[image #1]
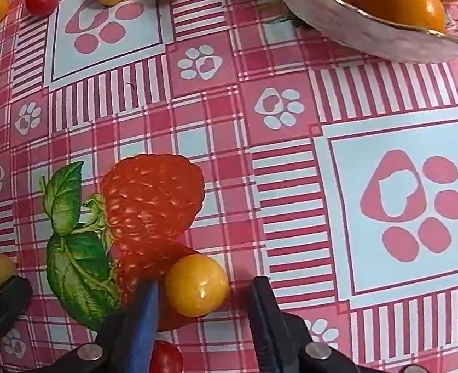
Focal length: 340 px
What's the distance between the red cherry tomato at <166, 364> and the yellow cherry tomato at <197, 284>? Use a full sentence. In the real scene, the red cherry tomato at <166, 364> and the yellow cherry tomato at <197, 284> are separated by 3.6 cm, point to point.
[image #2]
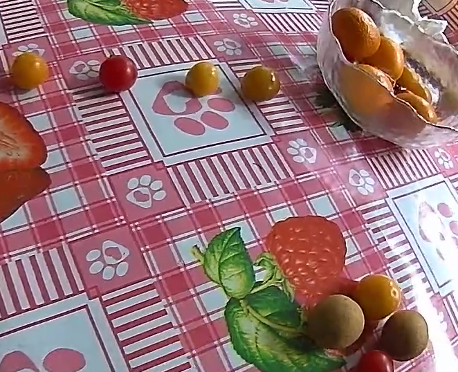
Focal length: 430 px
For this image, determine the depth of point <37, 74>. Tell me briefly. From the lens, point <37, 74> is about 21.7 cm away.
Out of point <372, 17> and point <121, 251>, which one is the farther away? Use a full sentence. As for point <372, 17> and point <121, 251>, the farther away is point <372, 17>.
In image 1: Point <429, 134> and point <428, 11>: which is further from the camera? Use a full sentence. Given point <429, 134> and point <428, 11>, the farther one from the lens is point <429, 134>.
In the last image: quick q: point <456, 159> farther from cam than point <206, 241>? yes
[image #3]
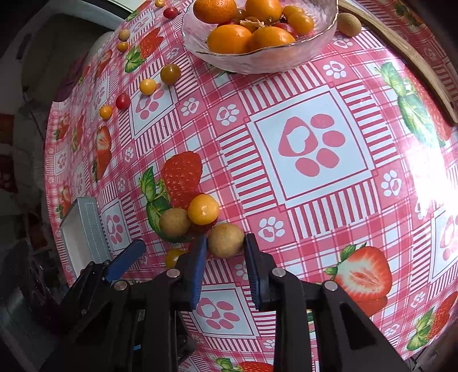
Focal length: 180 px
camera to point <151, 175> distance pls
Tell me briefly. The distance from the camera to point <151, 175> is 17.0 cm.
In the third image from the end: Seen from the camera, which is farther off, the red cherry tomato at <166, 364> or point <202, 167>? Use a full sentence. Ranking the red cherry tomato at <166, 364> and point <202, 167> by depth, the farther comes out as point <202, 167>.
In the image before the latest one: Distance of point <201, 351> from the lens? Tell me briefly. Point <201, 351> is at a depth of 17.3 cm.
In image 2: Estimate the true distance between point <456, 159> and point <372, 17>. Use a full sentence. A string stretched from point <456, 159> to point <372, 17> would measure 12.7 cm.
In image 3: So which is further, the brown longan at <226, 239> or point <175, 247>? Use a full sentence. Given the brown longan at <226, 239> and point <175, 247>, the farther one from the lens is point <175, 247>.
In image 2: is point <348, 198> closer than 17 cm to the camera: no
